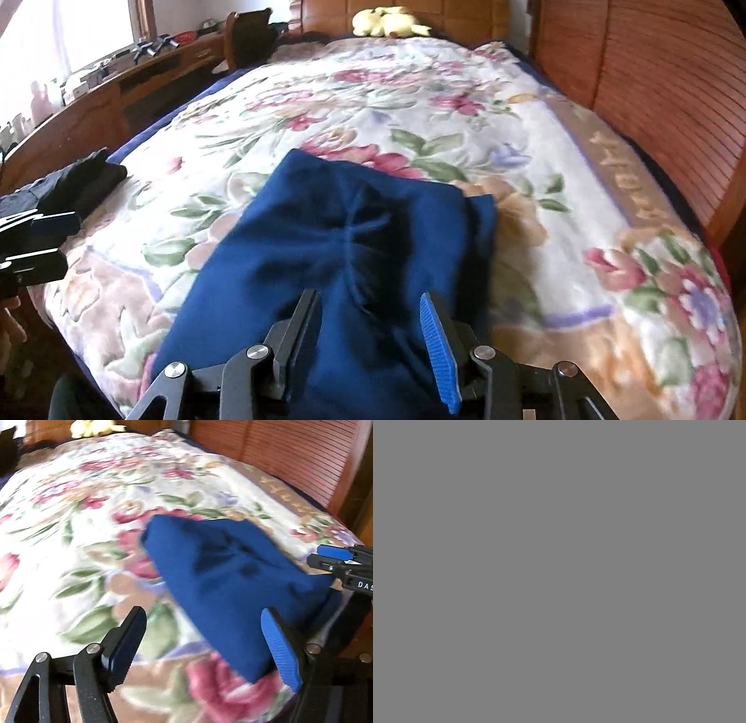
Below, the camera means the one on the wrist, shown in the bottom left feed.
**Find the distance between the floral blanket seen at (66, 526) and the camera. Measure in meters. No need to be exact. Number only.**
0.41

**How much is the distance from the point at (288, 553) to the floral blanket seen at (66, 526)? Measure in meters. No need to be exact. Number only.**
0.56

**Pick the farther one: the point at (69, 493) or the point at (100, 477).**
point at (100, 477)

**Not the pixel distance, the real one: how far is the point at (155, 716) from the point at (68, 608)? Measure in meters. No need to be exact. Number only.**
0.20

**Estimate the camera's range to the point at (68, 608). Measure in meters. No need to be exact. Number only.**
0.26

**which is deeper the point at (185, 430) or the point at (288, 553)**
point at (185, 430)

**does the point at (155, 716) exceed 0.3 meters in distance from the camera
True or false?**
false

